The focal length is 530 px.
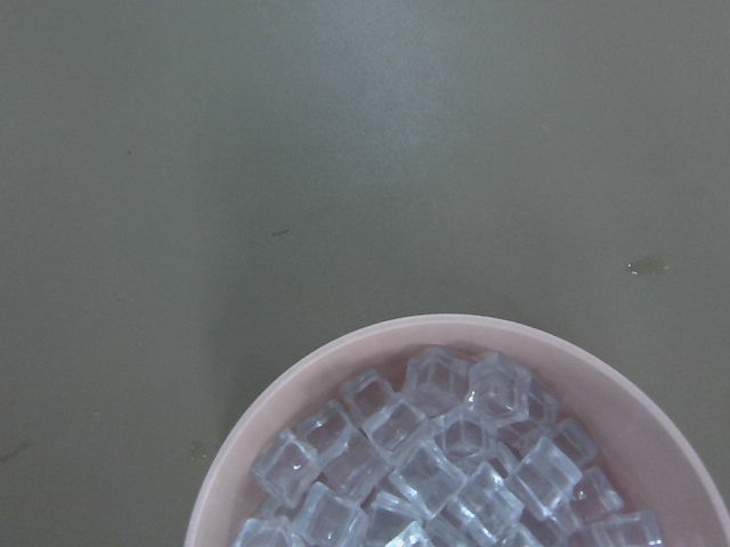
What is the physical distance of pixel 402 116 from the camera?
0.331 metres

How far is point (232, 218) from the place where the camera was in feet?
1.072

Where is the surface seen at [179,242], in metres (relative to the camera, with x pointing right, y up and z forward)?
(-0.116, 0.018, 0.326)

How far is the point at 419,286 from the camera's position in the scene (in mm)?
309

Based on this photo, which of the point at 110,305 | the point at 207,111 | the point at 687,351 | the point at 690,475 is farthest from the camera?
the point at 207,111

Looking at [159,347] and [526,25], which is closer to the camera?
[159,347]

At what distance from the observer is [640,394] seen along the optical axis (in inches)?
7.65

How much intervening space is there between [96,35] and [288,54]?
0.447 feet

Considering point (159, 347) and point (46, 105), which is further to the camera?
point (46, 105)

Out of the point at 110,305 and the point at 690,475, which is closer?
the point at 690,475

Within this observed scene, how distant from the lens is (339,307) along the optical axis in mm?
310

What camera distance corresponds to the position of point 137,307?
1.051 feet

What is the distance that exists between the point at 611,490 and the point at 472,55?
0.259 meters

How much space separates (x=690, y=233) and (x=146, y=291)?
0.323 meters

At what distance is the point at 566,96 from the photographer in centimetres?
32.5

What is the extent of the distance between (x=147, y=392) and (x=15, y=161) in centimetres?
18.1

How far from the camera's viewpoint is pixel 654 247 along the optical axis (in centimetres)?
30.3

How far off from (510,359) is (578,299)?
94 millimetres

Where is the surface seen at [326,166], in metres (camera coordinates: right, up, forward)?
(-0.025, 0.065, 0.328)

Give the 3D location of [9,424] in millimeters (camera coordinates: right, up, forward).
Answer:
(-212, -91, 311)

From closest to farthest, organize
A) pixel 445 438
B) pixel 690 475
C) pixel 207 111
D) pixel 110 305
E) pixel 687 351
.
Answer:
pixel 690 475
pixel 445 438
pixel 687 351
pixel 110 305
pixel 207 111

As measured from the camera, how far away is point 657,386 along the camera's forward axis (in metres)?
0.287

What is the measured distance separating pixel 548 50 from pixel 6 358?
0.385m
